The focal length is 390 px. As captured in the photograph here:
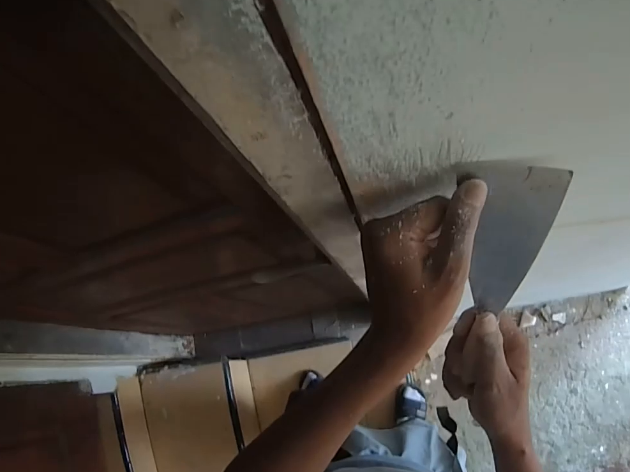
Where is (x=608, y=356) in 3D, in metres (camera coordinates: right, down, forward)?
(1.294, 0.489, 1.322)

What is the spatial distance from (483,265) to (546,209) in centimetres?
5.5

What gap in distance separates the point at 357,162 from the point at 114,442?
53.46 inches

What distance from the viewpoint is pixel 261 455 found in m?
0.273

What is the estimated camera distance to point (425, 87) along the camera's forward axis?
0.455ft

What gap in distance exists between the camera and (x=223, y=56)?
0.117m

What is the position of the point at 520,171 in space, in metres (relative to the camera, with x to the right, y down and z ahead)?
(0.115, -0.041, 0.201)

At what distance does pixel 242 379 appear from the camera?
1317mm

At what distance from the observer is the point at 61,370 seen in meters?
0.912

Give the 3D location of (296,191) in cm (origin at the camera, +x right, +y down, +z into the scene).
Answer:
(-1.1, -2.6, 22.4)

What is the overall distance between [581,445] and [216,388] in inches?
60.42

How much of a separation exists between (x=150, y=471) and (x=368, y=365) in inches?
53.00

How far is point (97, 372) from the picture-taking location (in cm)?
108.2

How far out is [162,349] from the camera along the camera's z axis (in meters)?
1.333

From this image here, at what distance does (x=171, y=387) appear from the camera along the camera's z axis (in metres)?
1.271

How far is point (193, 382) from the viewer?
1248 mm
